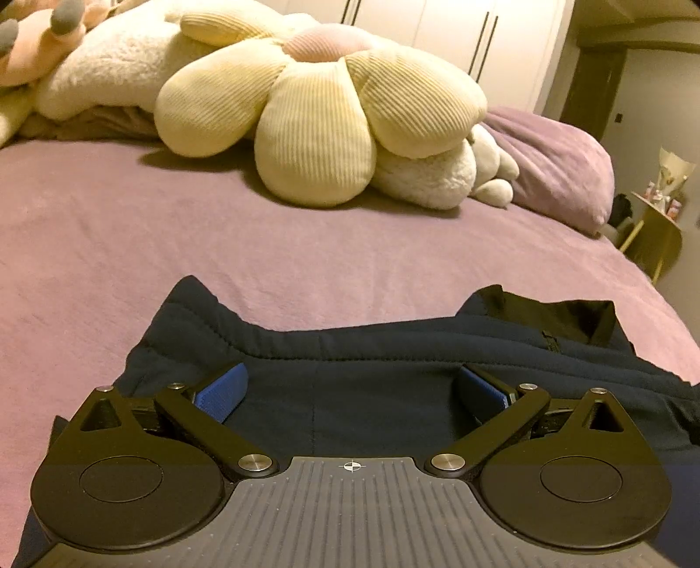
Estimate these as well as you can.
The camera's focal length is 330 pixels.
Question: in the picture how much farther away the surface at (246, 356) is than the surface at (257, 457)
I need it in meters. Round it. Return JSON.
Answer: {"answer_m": 0.08}

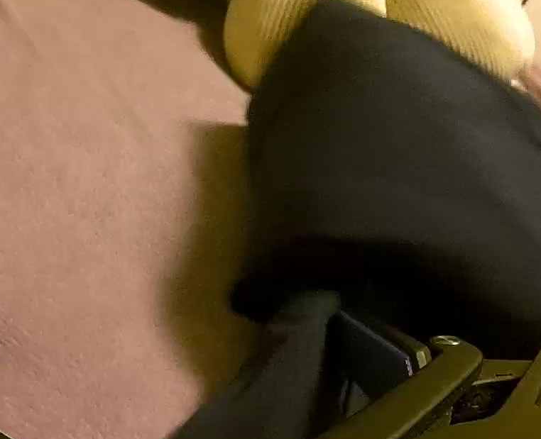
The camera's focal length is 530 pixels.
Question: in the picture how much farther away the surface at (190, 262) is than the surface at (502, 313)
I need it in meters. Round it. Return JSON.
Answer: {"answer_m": 0.05}

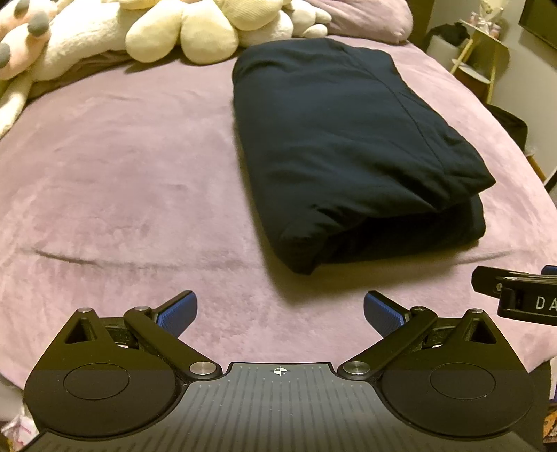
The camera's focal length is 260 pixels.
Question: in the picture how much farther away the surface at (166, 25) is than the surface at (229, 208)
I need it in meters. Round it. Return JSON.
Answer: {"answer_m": 0.18}

